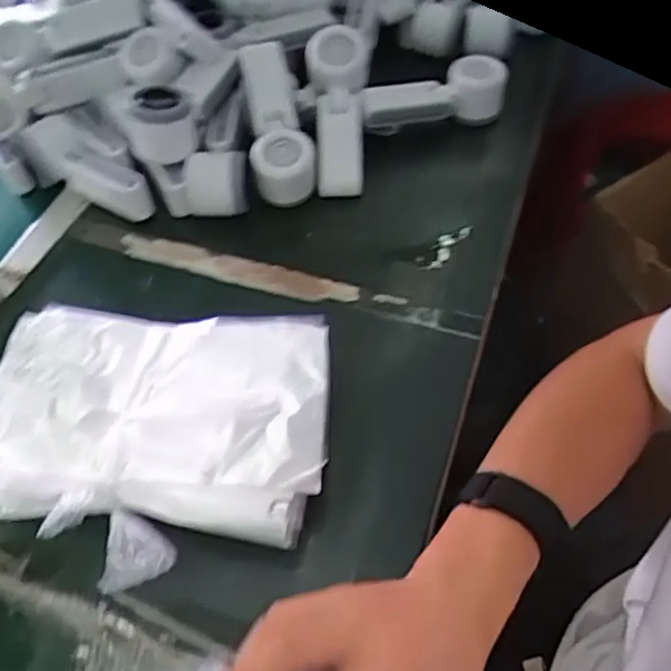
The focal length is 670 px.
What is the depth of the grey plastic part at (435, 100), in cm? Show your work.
Opposite edges: (363, 96), (506, 86)
Real size ≈ 15.2 cm
Size in the image = √((506 - 363)² + (96 - 86)²) = 143 px
Depth = focal length · real size / size in the image = 670 · 15.2 / 143 = 71.2 cm
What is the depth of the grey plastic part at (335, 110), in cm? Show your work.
Opposite edges: (337, 25), (337, 197)
Real size ≈ 17.3 cm
Size in the image = 197 - 25 = 172 px
Depth = focal length · real size / size in the image = 670 · 17.3 / 172 = 67.4 cm
